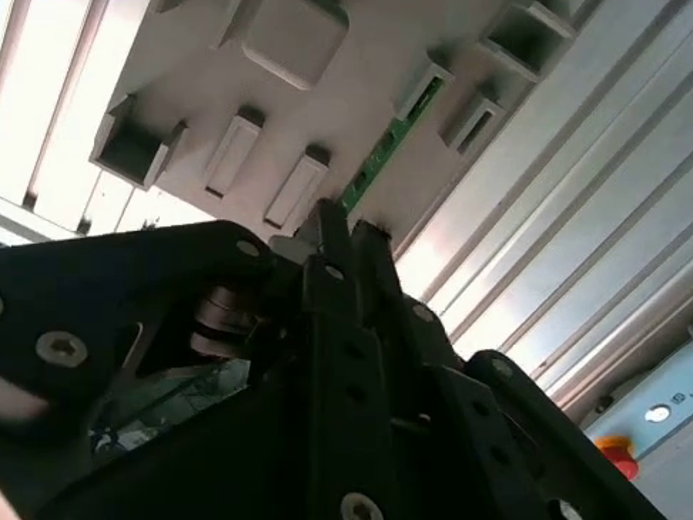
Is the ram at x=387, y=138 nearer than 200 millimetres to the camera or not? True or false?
False
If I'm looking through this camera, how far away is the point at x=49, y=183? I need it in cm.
37 centimetres
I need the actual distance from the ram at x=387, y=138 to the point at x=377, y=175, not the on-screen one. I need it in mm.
30 millimetres
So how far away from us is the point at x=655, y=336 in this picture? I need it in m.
0.44 metres
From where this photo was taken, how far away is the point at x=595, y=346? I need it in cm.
45 centimetres
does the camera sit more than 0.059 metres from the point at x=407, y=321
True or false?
True
